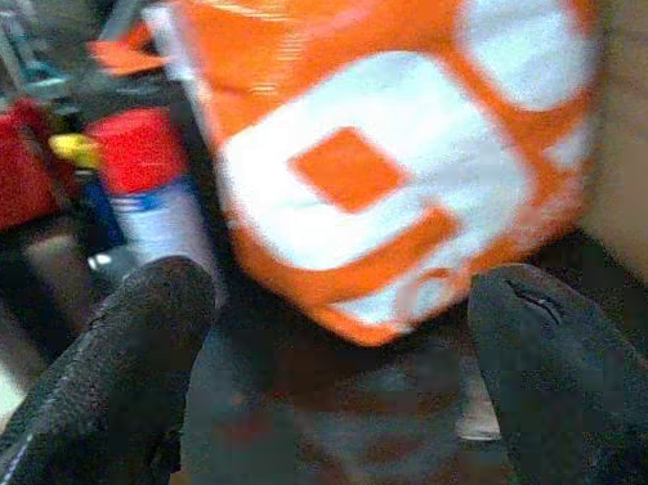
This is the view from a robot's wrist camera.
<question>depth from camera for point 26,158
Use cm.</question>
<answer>91.4cm</answer>
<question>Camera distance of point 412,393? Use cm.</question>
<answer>40.5cm</answer>
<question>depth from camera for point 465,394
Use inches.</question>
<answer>15.6in</answer>
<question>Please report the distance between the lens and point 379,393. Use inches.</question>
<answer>16.2in</answer>
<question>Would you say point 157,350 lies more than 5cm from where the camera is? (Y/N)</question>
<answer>Y</answer>
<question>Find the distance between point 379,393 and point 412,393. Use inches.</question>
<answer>1.0in</answer>
